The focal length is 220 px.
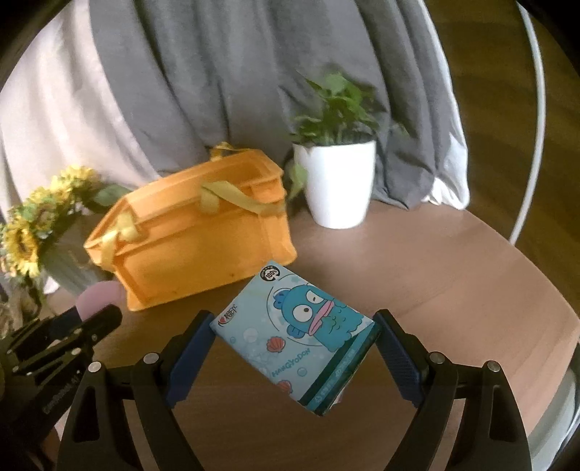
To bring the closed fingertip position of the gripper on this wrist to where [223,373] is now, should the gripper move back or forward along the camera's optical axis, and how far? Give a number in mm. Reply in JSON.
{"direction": "forward", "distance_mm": 82}

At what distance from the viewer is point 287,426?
161mm

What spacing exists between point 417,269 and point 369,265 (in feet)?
0.24

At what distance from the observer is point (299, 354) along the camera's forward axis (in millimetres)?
92

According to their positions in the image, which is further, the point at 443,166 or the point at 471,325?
the point at 443,166

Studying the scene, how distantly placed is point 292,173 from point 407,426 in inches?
13.65

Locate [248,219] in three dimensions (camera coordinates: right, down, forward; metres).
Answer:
(-0.056, -0.036, 0.273)

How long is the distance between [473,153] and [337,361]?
19.41 inches

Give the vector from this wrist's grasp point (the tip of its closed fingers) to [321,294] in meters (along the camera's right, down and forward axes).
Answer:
(0.013, -0.014, -0.019)

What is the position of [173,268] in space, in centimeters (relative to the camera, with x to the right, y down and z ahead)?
(-16.7, 2.7, 27.9)

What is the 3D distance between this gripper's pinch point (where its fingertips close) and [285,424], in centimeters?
13.4

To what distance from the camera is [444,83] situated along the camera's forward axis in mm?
268

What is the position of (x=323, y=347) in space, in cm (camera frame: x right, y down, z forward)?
(1.3, 4.4, 9.3)

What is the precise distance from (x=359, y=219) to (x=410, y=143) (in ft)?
0.61

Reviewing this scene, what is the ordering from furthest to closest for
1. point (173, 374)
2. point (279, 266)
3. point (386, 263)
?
point (386, 263) > point (279, 266) > point (173, 374)

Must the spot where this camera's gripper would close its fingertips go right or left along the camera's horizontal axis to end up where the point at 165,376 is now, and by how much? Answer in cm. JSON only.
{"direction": "left", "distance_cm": 4.7}

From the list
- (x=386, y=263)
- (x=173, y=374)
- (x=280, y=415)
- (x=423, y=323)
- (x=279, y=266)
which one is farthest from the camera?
(x=386, y=263)

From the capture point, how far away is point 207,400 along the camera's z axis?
7.34 inches

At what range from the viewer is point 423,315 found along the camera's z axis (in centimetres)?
23.4

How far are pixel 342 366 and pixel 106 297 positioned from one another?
0.17 metres

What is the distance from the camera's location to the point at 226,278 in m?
0.31

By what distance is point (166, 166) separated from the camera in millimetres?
431

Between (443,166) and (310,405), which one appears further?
(443,166)

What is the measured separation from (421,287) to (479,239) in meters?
0.20

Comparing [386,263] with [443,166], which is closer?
[386,263]

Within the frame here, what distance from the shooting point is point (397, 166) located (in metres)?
0.41

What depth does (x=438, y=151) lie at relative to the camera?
13.56 inches
